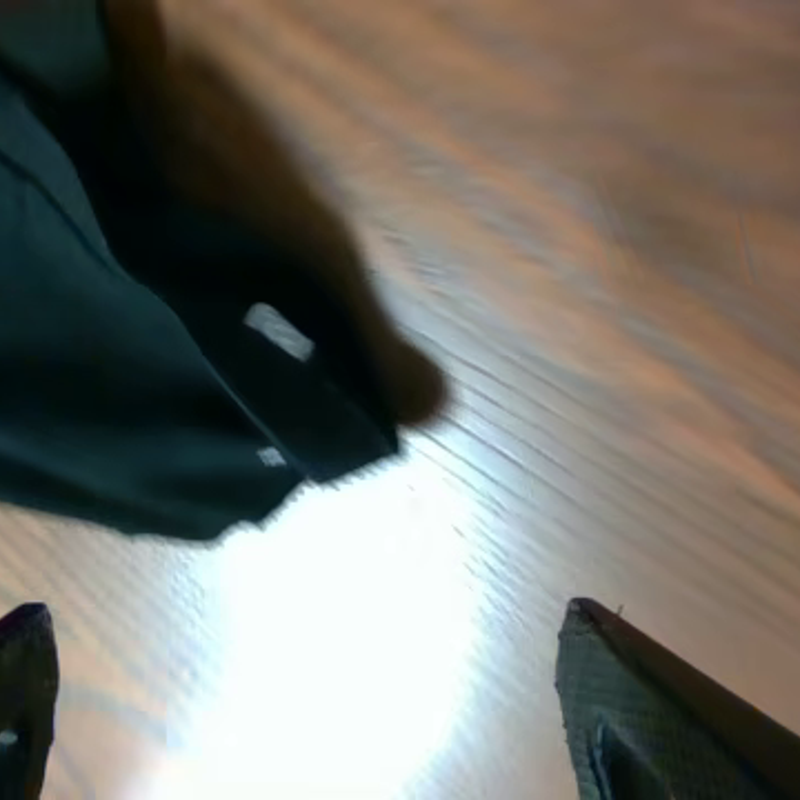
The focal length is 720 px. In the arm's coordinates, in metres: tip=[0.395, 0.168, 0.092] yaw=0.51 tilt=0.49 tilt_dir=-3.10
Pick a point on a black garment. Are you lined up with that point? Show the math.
Black garment: at (25, 363)
Going straight down, the gripper lands at: (476, 454)
Gap right in the picture: about -0.131 m
Gap up in the picture: about 0.017 m
Picture right, in the arm's axes = (cos(yaw), sin(yaw)) = (cos(0.51), sin(0.51)) = (0.873, 0.488)
Picture up, in the arm's axes = (-sin(yaw), cos(yaw)) = (-0.488, 0.873)
Move = gap right * picture right + gap up * picture up = -0.131 * (0.873, 0.488) + 0.017 * (-0.488, 0.873) = (-0.123, -0.049) m
Target = tip + move = (0.395, 0.168) + (-0.123, -0.049) = (0.272, 0.119) m
Length of the move = sqrt((-0.123)^2 + (-0.049)^2) = 0.132 m
Lined up (within 0.02 m)? 0.132 >= 0.02, so no
